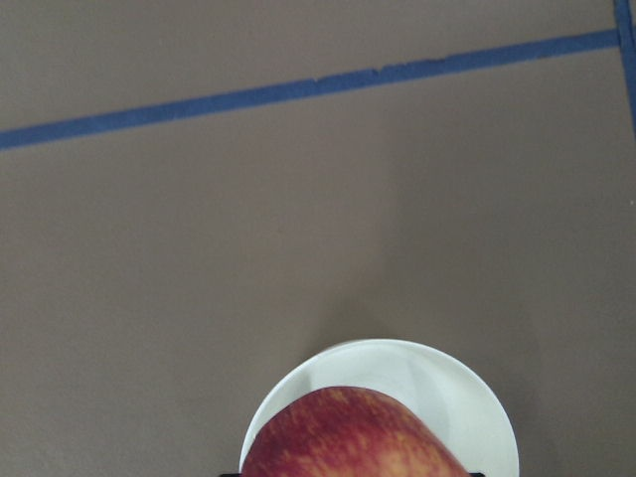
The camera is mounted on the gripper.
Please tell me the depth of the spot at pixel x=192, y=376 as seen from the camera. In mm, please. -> 251 mm, roughly.
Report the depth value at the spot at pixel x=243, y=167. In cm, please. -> About 25.0 cm.
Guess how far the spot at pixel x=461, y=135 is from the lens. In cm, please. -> The depth is 24.7 cm.
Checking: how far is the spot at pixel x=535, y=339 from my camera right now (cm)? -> About 24.5 cm from the camera.
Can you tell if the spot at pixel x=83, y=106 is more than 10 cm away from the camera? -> yes
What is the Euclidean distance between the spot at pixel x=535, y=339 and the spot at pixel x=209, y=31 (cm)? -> 24.1 cm
